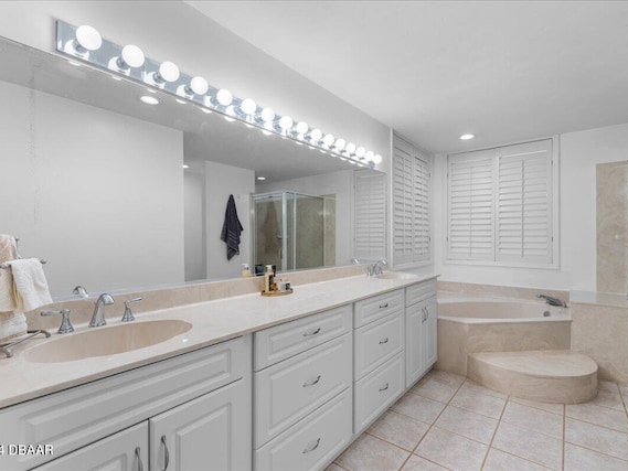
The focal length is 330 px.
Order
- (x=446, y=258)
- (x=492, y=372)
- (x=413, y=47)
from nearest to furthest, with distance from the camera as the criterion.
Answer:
(x=413, y=47) → (x=492, y=372) → (x=446, y=258)

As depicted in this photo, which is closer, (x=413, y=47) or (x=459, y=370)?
(x=413, y=47)

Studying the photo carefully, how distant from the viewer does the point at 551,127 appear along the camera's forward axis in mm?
3161

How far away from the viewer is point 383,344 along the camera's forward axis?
208 centimetres

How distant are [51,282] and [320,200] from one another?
172cm

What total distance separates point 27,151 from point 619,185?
4.36 m

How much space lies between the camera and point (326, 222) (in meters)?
2.57

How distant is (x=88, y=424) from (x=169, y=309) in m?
0.72

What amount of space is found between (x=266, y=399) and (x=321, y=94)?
6.88 feet

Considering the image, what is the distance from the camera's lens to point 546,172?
342 cm

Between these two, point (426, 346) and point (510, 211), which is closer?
point (426, 346)

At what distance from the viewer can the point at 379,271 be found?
299 centimetres

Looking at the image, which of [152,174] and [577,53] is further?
[577,53]

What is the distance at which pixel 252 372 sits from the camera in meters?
1.25

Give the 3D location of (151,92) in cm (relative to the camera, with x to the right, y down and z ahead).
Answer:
(-73, -65, 148)

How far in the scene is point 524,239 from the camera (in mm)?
3552

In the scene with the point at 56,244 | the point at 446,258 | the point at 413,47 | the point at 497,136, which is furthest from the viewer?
the point at 446,258

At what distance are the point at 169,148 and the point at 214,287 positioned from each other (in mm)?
740

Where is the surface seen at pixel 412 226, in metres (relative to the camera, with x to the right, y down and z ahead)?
(1.11, -0.10, 3.65)

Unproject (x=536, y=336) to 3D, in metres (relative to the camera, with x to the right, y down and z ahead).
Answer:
(1.97, 0.90, 2.85)

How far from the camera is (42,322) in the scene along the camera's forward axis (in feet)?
3.88

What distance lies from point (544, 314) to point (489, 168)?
169 cm

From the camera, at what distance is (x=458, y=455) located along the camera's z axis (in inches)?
70.7
